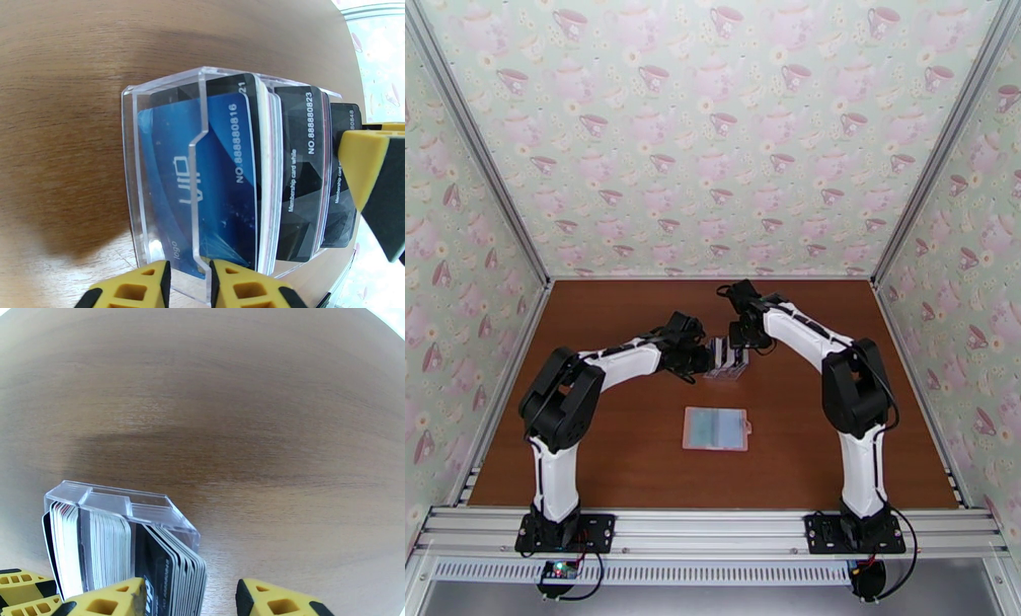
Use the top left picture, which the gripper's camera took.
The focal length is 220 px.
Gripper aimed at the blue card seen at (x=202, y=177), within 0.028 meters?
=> nope
